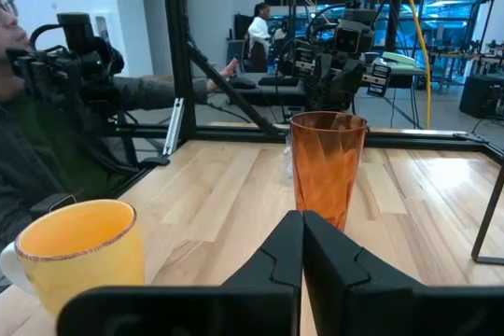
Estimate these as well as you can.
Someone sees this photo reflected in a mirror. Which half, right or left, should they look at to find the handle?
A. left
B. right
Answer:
B
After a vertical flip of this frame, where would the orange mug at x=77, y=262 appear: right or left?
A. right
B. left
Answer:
B
